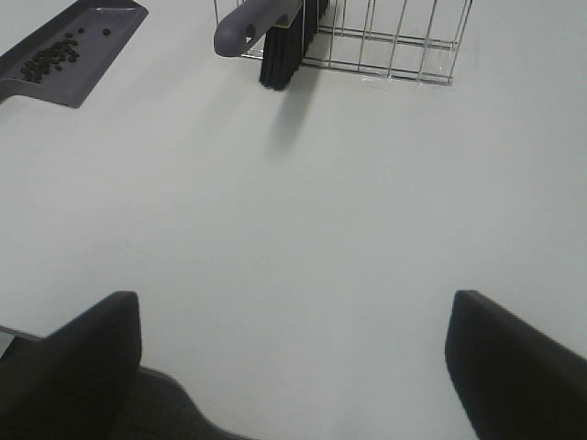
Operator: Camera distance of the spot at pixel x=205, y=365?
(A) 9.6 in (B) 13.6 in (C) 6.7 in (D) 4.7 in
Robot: B
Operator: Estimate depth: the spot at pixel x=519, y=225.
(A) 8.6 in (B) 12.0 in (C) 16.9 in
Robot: C
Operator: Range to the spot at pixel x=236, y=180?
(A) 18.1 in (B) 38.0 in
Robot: A
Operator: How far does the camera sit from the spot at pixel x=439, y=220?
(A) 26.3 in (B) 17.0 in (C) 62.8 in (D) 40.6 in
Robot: B
